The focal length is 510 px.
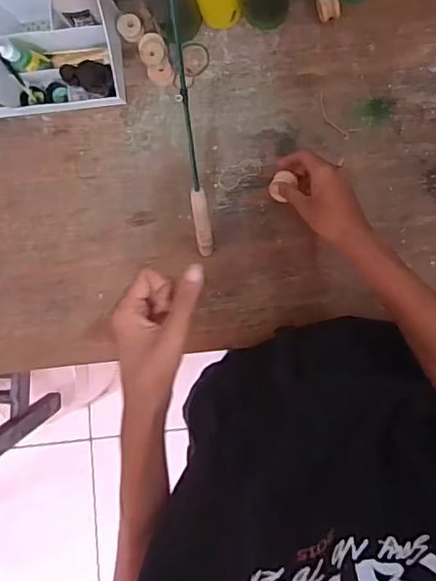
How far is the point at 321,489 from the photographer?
14.90 inches

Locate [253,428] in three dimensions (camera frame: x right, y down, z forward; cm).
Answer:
(3.5, 11.4, 47.2)

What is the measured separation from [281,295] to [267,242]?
0.239ft

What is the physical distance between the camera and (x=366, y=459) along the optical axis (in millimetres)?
403

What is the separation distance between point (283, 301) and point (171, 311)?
26.0 cm

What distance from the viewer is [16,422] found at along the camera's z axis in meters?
1.10

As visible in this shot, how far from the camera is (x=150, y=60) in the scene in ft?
2.10

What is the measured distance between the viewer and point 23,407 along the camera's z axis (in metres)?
1.12

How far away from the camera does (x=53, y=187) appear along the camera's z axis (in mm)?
703

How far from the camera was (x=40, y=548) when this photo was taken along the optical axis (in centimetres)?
160.7

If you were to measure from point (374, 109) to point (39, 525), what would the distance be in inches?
56.48

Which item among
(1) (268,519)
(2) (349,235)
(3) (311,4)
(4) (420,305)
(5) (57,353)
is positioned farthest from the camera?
(5) (57,353)

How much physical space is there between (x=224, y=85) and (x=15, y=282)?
380 mm

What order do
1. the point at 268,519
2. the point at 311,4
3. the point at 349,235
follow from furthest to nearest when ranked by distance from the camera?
1. the point at 311,4
2. the point at 349,235
3. the point at 268,519

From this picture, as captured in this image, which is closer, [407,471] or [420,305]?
[407,471]

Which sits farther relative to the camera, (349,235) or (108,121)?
(108,121)

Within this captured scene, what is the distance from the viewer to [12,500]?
1553 mm

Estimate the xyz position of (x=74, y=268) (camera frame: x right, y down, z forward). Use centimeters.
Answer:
(-18.5, -3.7, 71.3)

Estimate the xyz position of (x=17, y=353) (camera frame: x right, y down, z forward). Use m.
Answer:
(-0.253, 0.072, 0.736)

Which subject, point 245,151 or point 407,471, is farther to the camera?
point 245,151

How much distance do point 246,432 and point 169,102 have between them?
44.0 centimetres

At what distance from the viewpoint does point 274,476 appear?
1.335ft

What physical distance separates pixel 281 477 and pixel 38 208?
485 mm
